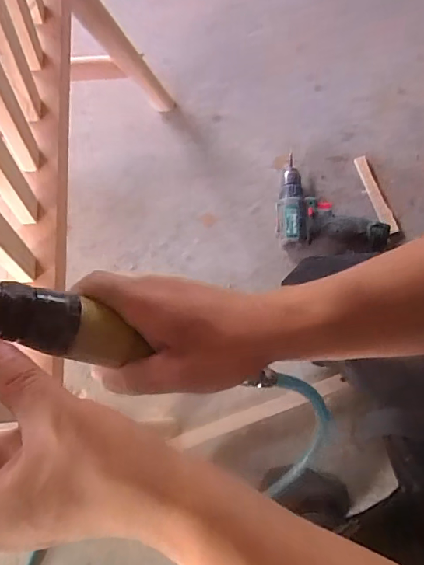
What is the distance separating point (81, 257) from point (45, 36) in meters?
0.415

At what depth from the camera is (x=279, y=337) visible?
28.3 centimetres

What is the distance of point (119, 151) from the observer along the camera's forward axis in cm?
97.9

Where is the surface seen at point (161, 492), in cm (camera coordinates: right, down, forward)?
(-2.5, 10.2, 21.6)

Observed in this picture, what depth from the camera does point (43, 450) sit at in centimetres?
21.5

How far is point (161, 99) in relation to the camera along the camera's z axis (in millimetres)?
942

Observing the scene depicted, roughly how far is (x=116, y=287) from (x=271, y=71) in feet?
2.791

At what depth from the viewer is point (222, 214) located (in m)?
0.923

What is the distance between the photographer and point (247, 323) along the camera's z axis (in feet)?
0.929

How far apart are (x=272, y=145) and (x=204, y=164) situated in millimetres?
142

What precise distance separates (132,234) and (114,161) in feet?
0.549

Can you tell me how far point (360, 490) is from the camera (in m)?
0.759

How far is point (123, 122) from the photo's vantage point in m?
0.989

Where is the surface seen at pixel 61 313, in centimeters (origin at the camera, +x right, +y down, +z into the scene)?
(-9.2, 1.9, 28.0)

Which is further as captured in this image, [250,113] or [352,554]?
[250,113]

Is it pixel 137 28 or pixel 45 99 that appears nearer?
pixel 45 99

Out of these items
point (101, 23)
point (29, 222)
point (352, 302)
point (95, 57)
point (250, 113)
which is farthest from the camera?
point (250, 113)

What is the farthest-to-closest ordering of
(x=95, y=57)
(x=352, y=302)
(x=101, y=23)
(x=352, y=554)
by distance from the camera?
1. (x=95, y=57)
2. (x=101, y=23)
3. (x=352, y=302)
4. (x=352, y=554)

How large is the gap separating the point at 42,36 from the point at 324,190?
53.8 cm

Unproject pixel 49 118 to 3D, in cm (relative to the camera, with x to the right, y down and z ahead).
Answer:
(-19.6, -19.7, 57.3)

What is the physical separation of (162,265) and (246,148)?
0.965ft

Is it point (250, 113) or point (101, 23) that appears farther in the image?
point (250, 113)

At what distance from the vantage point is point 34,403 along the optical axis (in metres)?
0.226
